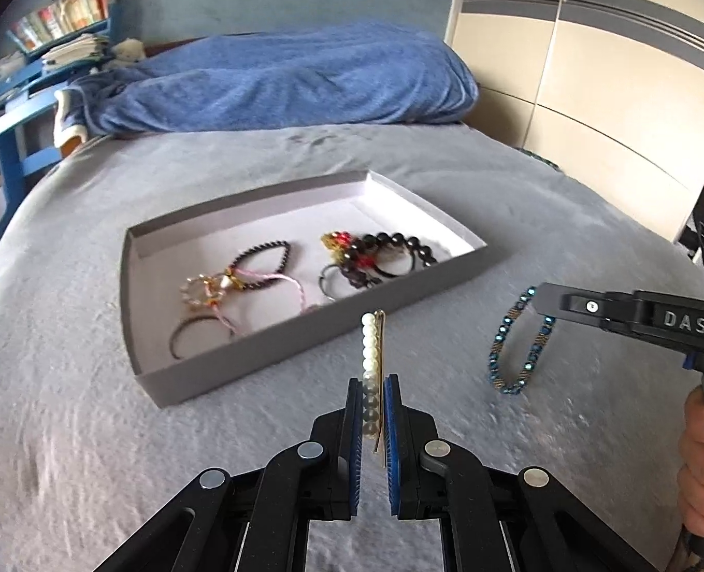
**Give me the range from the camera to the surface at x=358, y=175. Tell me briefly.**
The range from the camera to the surface at x=358, y=175 is 38.2cm.

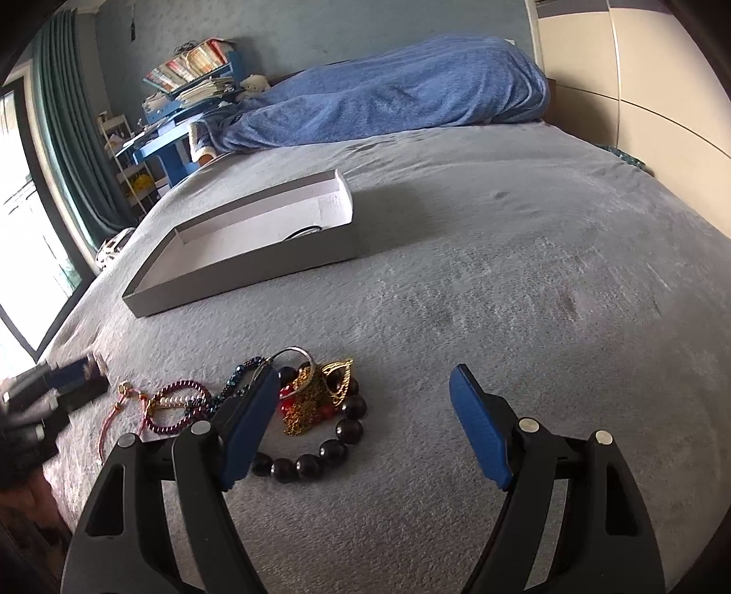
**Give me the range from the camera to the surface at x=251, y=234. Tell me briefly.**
The range from the camera to the surface at x=251, y=234 is 35.7cm.

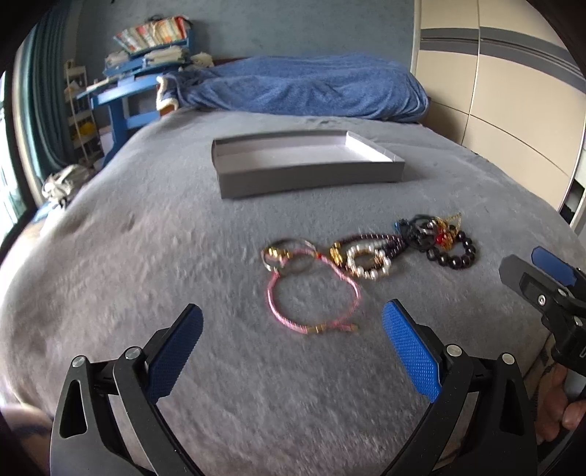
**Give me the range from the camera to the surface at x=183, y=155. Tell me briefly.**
The range from the camera to the surface at x=183, y=155 is 41.1cm.

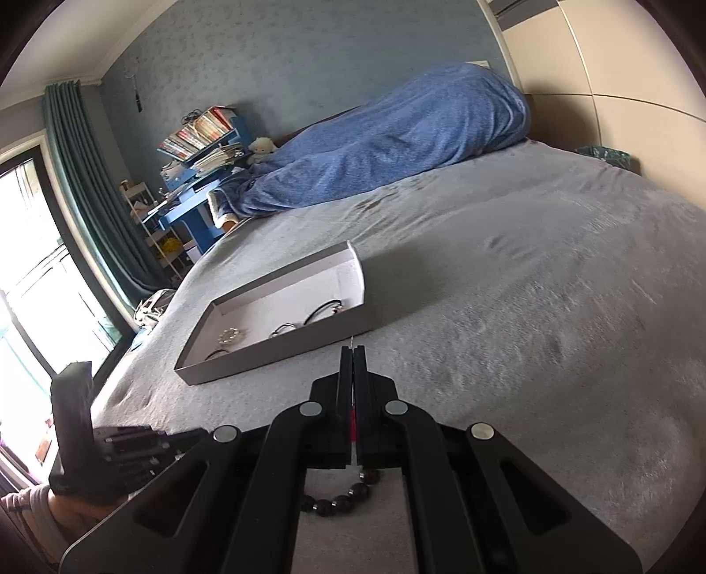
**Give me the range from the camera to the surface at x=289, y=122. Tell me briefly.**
The range from the camera to the surface at x=289, y=122 is 156.4cm.

